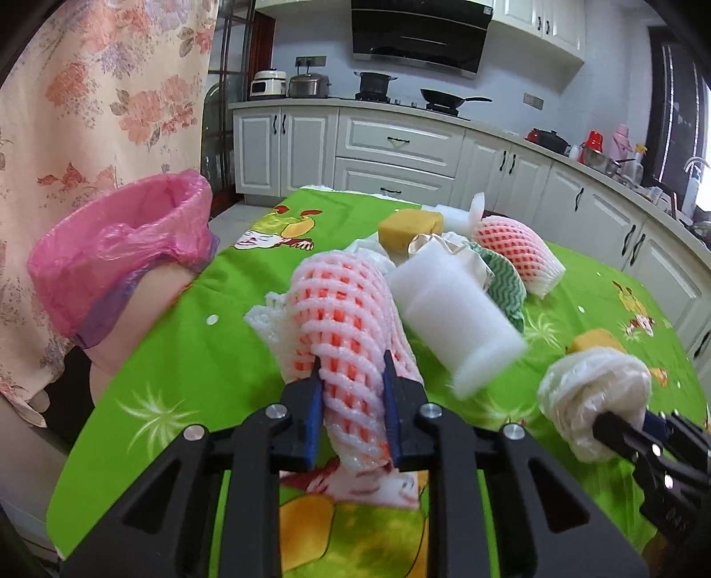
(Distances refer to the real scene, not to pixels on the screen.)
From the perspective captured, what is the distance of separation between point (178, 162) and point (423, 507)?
681 mm

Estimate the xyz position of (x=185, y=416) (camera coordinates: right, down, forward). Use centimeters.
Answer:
(-10.8, 8.0, 13.8)

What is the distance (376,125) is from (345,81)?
71.9cm

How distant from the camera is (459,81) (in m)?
1.453

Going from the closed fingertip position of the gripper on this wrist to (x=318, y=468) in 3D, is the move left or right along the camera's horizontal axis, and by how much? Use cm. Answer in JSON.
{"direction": "left", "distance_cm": 1.9}

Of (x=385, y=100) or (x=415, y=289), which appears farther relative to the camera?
(x=385, y=100)

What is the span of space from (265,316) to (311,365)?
0.041m

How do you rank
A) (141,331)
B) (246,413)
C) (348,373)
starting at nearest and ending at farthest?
(348,373) → (246,413) → (141,331)

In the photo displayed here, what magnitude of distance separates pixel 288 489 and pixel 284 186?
1.872m

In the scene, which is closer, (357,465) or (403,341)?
(357,465)

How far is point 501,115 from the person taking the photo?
152.4cm

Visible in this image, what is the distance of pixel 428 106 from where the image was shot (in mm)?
1434

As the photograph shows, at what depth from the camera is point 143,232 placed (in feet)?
0.545

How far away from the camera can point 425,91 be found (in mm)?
1362

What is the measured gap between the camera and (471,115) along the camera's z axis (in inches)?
62.72

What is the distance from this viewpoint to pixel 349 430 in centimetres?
9.7

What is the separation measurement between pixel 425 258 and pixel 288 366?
10.2 centimetres

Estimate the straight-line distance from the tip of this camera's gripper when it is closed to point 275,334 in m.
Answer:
0.041

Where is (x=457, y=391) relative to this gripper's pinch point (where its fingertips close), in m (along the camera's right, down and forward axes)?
(0.061, 0.023, 0.015)

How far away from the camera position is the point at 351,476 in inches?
5.02

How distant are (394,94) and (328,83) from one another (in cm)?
49.9

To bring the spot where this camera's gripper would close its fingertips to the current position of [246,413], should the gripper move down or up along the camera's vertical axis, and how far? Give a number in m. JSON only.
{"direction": "down", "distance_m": 0.040}

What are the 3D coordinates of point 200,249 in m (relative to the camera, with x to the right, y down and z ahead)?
(-0.159, -0.044, 0.250)

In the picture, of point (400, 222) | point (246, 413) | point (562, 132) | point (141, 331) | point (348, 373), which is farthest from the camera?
point (562, 132)

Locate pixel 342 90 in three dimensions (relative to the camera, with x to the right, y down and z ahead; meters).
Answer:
(-0.088, -1.547, 1.691)

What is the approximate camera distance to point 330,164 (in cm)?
157.7

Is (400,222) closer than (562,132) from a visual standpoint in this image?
Yes
